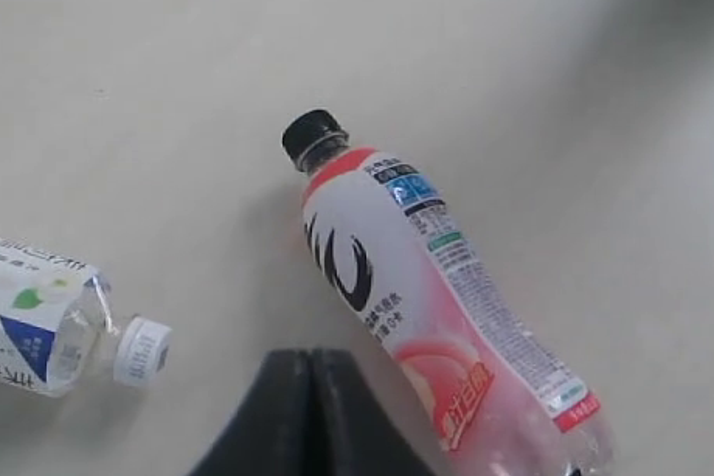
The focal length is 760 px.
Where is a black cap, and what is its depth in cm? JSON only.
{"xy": [311, 135], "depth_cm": 37.6}
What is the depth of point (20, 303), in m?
0.334
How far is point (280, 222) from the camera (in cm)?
41.0
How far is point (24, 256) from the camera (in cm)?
35.1
